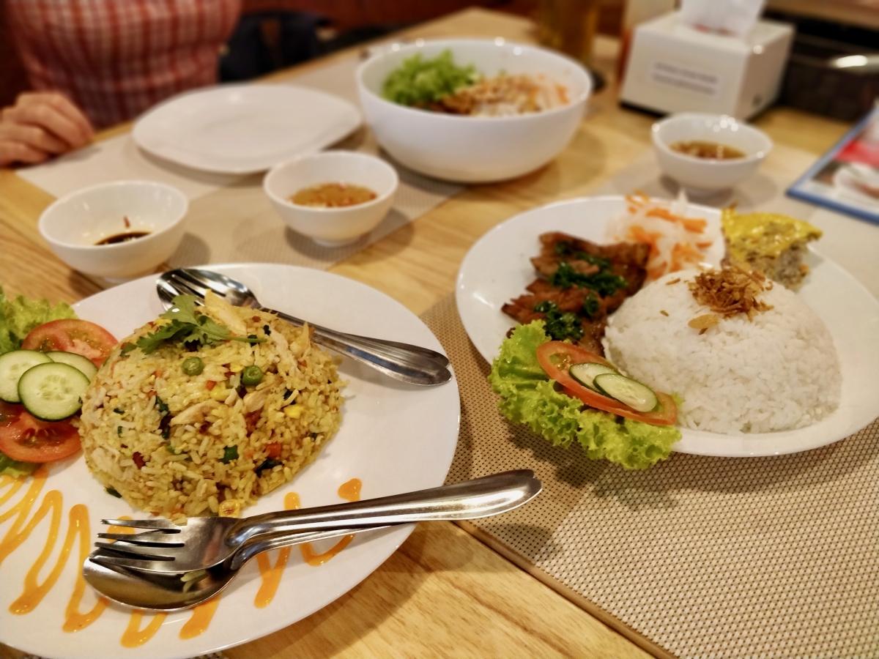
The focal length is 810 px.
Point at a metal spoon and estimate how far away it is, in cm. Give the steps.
Position in the image: (223, 571)
Edge pixels: (97, 589), (540, 483)
Apparent size = sqrt((540 - 97)**2 + (589 - 483)**2) = 456 px
Actual size ~ 19.1 cm
Depth = focal length * actual size / apparent size = 810 * 19.1 / 456 = 33.9 cm
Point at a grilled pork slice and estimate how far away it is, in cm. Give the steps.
Position in the image: (579, 285)
Edge pixels: (506, 313), (649, 254)
Apparent size = sqrt((649 - 506)**2 + (313 - 254)**2) = 155 px
Actual size ~ 9.2 cm
Depth = focal length * actual size / apparent size = 810 * 9.2 / 155 = 48.1 cm
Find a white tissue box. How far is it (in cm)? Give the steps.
Position in the image: (705, 67)
Edge pixels: (625, 71), (786, 61)
Apparent size = sqrt((786 - 625)**2 + (71 - 61)**2) = 161 px
Actual size ~ 13.4 cm
Depth = focal length * actual size / apparent size = 810 * 13.4 / 161 = 67.4 cm
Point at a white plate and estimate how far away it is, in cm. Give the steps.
Position in the image: (245, 127)
Edge pixels: (133, 135), (359, 116)
Apparent size = sqrt((359 - 133)**2 + (135 - 116)**2) = 227 px
Actual size ~ 18.4 cm
Depth = focal length * actual size / apparent size = 810 * 18.4 / 227 = 65.7 cm
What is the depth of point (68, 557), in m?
0.347
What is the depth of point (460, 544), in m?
0.373
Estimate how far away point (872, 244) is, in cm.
54.5
